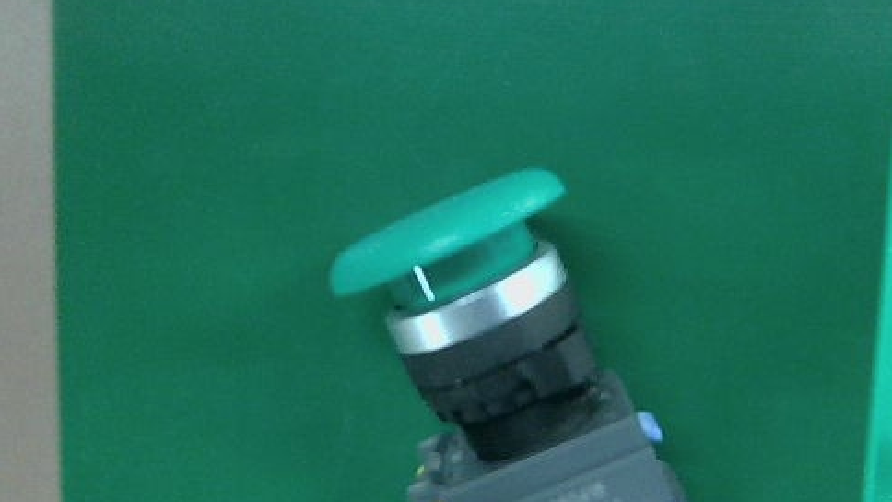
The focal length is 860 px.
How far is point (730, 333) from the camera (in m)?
0.16
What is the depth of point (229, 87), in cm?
14.8
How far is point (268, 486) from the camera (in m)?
0.16
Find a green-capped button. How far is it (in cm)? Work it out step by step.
Position in the image: (463, 242)
Edges: (433, 206), (470, 291)
Apparent size = sqrt((470 - 433)^2 + (291 - 206)^2) = 93 px
True size ≈ 1.5 cm
Depth = focal length * true size / apparent size = 860 * 1.5 / 93 = 13.9 cm
